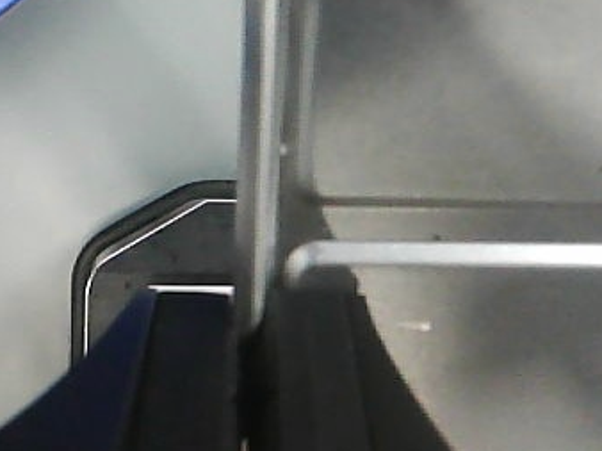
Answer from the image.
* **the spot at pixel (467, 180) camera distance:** 6.3 inches.
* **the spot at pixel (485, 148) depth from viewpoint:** 6.2 inches.
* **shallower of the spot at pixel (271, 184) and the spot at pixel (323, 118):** The spot at pixel (271, 184).
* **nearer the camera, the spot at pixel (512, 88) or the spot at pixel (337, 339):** The spot at pixel (337, 339).
